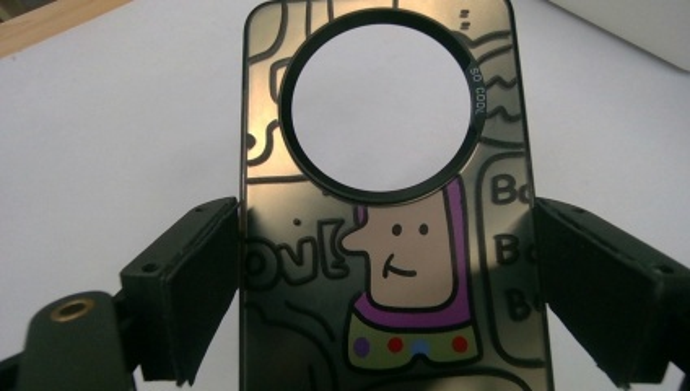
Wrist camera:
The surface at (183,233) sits 7.3 centimeters from the camera.
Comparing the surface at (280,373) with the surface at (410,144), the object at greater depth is the surface at (410,144).
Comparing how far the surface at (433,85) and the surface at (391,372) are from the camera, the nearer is the surface at (391,372).
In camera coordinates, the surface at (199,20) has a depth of 31.0 centimeters.
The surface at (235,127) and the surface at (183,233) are 19.0 centimeters apart.
